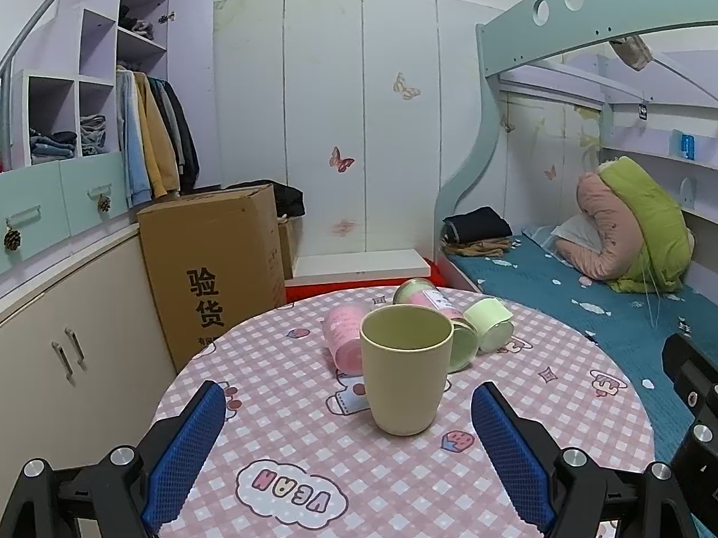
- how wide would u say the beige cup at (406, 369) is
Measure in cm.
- around 6.9 cm
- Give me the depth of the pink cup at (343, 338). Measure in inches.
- around 14.8 in
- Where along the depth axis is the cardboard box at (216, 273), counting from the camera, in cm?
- around 110.0 cm
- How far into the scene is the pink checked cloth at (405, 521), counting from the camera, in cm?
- around 21.7 cm
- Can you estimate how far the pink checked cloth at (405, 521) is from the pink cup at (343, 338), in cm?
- around 20.7 cm
